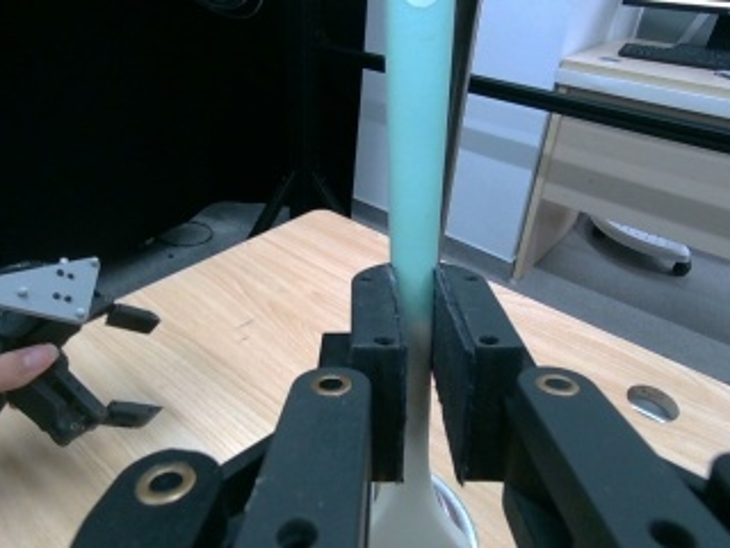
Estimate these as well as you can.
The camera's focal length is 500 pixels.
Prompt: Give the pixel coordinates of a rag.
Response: There isn't a rag in this view.

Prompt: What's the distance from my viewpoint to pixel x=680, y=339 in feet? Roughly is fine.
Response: roughly 5 ft

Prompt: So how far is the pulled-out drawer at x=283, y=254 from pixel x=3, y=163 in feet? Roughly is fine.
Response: I don't see any pulled-out drawer in this image.

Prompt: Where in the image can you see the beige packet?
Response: I can't spot any beige packet.

